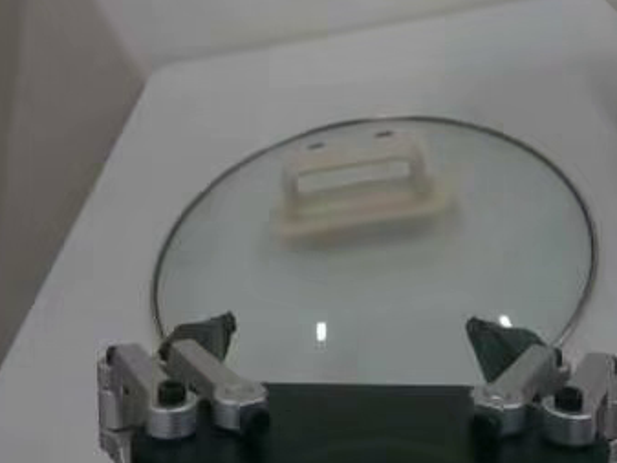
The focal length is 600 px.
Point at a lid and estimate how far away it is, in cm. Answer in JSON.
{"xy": [390, 227], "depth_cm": 39.7}
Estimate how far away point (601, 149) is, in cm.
42.5
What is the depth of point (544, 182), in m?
0.40
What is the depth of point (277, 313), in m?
0.36
